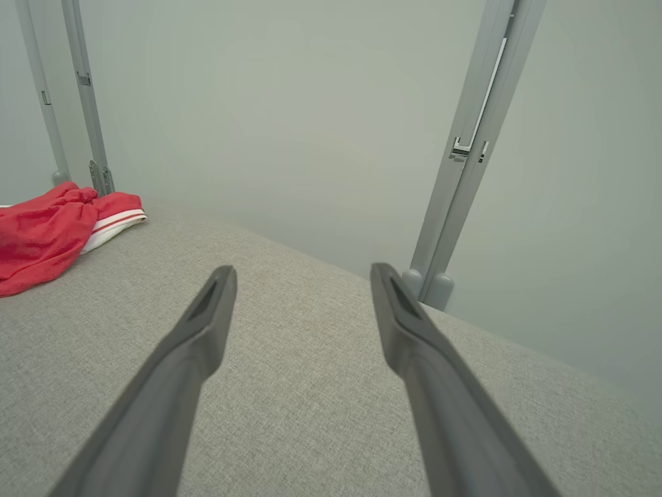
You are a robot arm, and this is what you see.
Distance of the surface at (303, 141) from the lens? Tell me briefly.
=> The surface at (303, 141) is at a depth of 67.5 cm.
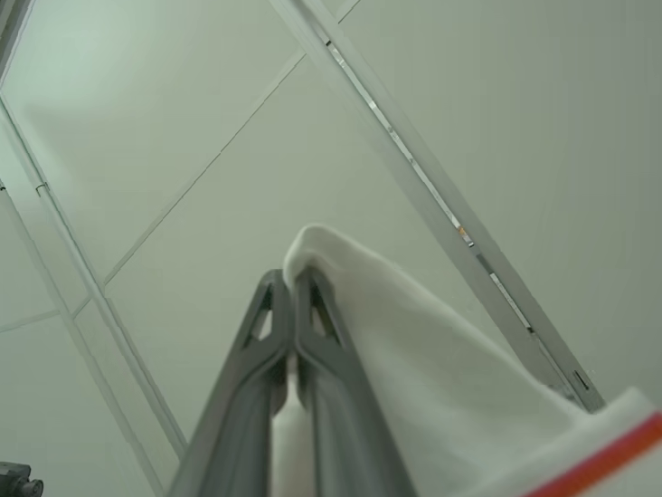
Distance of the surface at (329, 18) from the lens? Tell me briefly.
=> The surface at (329, 18) is at a depth of 80.4 cm.
